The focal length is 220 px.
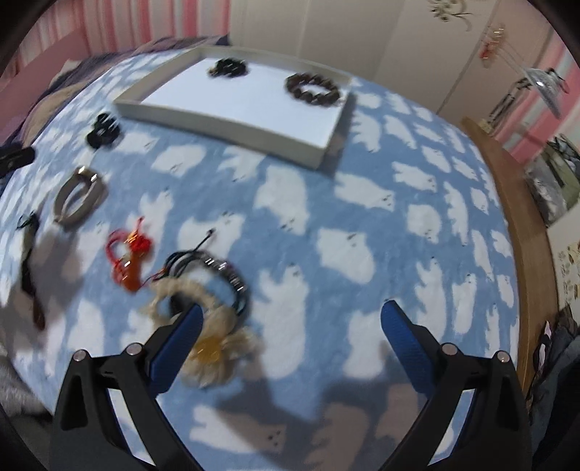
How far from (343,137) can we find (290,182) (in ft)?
0.382

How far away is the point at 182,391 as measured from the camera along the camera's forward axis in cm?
13.0

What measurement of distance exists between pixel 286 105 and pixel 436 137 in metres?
0.288

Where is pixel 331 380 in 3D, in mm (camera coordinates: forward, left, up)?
(153, -34, -116)

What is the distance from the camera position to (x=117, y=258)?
0.527 feet

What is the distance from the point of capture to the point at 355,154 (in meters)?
0.263

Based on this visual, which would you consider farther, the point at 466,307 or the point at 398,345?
the point at 466,307

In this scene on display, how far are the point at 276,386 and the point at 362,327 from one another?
0.088 m

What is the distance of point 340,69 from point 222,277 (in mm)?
1174

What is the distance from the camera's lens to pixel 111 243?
164mm

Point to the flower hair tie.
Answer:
[214, 347]

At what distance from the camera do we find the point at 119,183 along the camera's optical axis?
194 millimetres

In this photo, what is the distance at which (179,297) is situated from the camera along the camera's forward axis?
155mm

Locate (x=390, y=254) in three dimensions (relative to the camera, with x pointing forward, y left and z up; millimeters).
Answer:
(210, -101, -16)

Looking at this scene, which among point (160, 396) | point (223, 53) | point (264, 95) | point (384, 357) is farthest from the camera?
point (223, 53)

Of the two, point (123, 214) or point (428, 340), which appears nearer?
point (428, 340)

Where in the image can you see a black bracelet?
(225,275)

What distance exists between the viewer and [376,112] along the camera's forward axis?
12.65 inches

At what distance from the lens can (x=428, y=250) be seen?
219 mm
